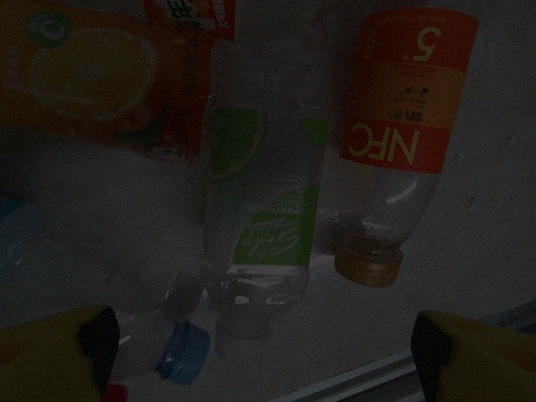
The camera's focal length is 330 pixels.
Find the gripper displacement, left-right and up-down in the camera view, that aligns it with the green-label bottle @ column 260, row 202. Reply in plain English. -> Getting the TCP in line with the green-label bottle @ column 260, row 202 takes 2 millimetres left and 6 millimetres up.
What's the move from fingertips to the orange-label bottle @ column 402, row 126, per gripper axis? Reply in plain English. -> Using the gripper's own axes, the move from the fingertips to the orange-label bottle @ column 402, row 126 is 68 millimetres right, 35 millimetres up and 93 millimetres forward.
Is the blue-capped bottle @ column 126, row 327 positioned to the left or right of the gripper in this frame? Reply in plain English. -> Horizontally, the blue-capped bottle @ column 126, row 327 is offset from the gripper to the left.
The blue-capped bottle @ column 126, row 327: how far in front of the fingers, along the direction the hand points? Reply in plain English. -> To be level with the blue-capped bottle @ column 126, row 327, the gripper must still advance 77 millimetres.
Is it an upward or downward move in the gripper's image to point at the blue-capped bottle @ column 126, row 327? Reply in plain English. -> In the camera picture, the vertical way to aim at the blue-capped bottle @ column 126, row 327 is down.
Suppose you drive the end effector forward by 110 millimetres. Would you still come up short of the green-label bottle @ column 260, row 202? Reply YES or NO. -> NO.
